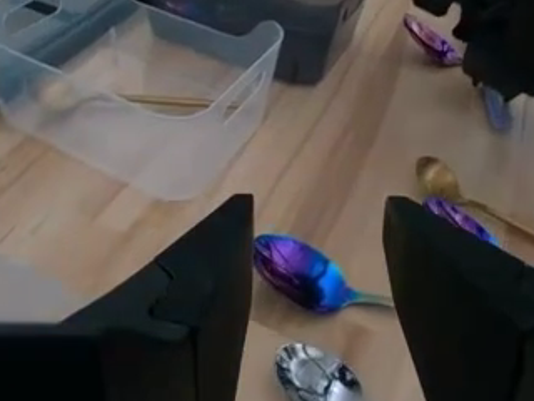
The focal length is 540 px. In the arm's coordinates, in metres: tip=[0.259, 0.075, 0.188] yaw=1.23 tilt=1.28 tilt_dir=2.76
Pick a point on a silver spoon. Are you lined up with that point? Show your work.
Silver spoon: pixel (317, 378)
Going straight down, the gripper lands: below the picture
Gap right in the picture ≈ 0.029 m
Gap up in the picture ≈ 0.065 m
Picture right, in the arm's axes = (cos(yaw), sin(yaw)) = (cos(1.23), sin(1.23)) = (0.334, 0.942)
Picture up, in the arm's axes = (-sin(yaw), cos(yaw)) = (-0.942, 0.334)
Move = gap right · picture right + gap up · picture up = 0.029 · (0.334, 0.942) + 0.065 · (-0.942, 0.334) = (-0.052, 0.049) m
Goal = tip + move = (0.259, 0.075) + (-0.052, 0.049) = (0.207, 0.124) m
Distance to move = √((-0.052)² + 0.049²) = 0.071 m
Lined up (within 0.02 m)? 0.071 ≥ 0.02, so no
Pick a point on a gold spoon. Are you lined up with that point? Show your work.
Gold spoon: pixel (436, 177)
Going straight down, the gripper lands: below the picture
Gap right in the picture ≈ 0.121 m
Gap up in the picture ≈ 0.213 m
Picture right, in the arm's axes = (cos(yaw), sin(yaw)) = (cos(1.23), sin(1.23)) = (0.334, 0.942)
Picture up, in the arm's axes = (-sin(yaw), cos(yaw)) = (-0.942, 0.334)
Move = gap right · picture right + gap up · picture up = 0.121 · (0.334, 0.942) + 0.213 · (-0.942, 0.334) = (-0.160, 0.185) m
Goal = tip + move = (0.259, 0.075) + (-0.160, 0.185) = (0.099, 0.260) m
Distance to move = √((-0.160)² + 0.185²) = 0.245 m
Lined up (within 0.02 m)? 0.245 ≥ 0.02, so no
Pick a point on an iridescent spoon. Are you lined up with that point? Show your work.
Iridescent spoon: pixel (302, 274)
Going straight down, the gripper lands: below the picture
Gap right in the picture ≈ 0.022 m
Gap up in the picture ≈ 0.121 m
Picture right, in the arm's axes = (cos(yaw), sin(yaw)) = (cos(1.23), sin(1.23)) = (0.334, 0.942)
Picture up, in the arm's axes = (-sin(yaw), cos(yaw)) = (-0.942, 0.334)
Move = gap right · picture right + gap up · picture up = 0.022 · (0.334, 0.942) + 0.121 · (-0.942, 0.334) = (-0.107, 0.061) m
Goal = tip + move = (0.259, 0.075) + (-0.107, 0.061) = (0.152, 0.136) m
Distance to move = √((-0.107)² + 0.061²) = 0.123 m
Lined up (within 0.02 m)? 0.123 ≥ 0.02, so no
